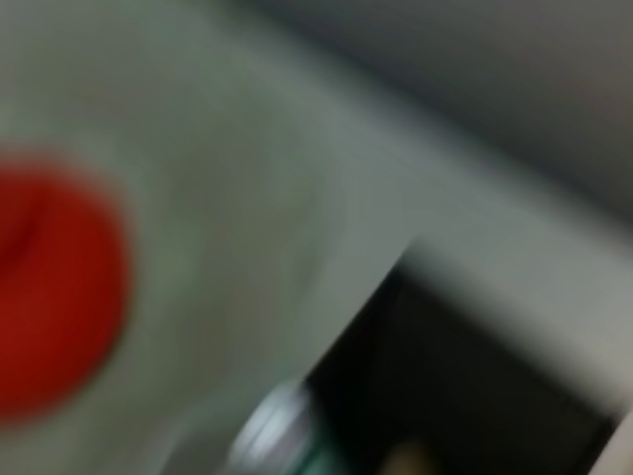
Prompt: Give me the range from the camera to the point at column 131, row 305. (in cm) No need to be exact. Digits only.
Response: 43

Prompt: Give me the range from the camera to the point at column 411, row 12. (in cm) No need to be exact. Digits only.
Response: 45

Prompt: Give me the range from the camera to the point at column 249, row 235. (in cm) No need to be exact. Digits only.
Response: 46

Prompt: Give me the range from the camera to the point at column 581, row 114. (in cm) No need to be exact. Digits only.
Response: 44

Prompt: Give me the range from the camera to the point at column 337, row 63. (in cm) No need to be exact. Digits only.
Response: 50

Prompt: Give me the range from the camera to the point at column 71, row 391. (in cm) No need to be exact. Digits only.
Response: 41

